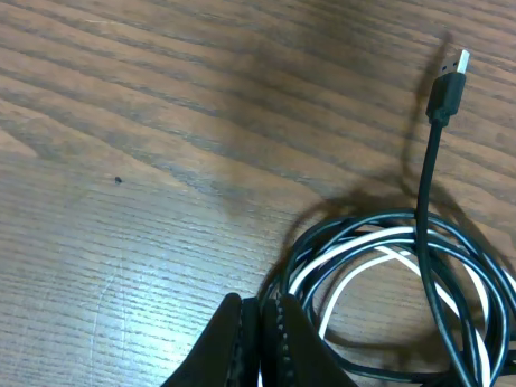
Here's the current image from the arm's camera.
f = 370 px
Camera distance of the black USB plug?
Answer: 0.158 m
Is the breadth of the black USB plug smaller than 0.03 m?
Answer: yep
